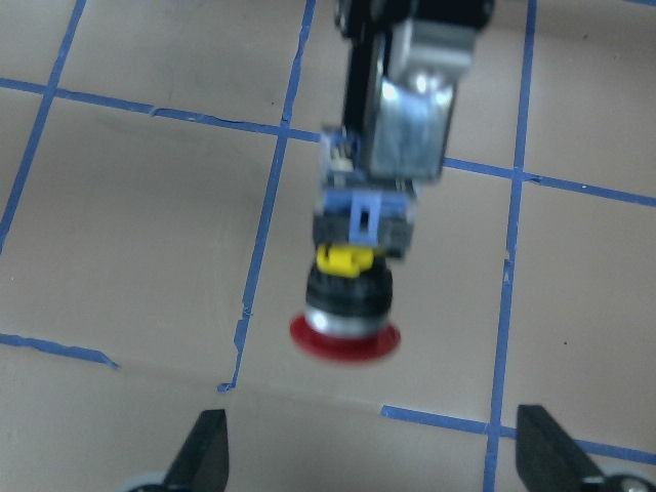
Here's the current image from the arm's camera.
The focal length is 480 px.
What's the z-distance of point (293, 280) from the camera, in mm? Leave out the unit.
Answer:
446
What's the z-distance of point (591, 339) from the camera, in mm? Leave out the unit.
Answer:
445
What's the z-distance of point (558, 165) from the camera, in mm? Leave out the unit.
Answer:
483
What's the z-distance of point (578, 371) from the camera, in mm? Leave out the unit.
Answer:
438
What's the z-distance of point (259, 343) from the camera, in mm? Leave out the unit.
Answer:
432
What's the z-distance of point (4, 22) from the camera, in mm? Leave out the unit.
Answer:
492
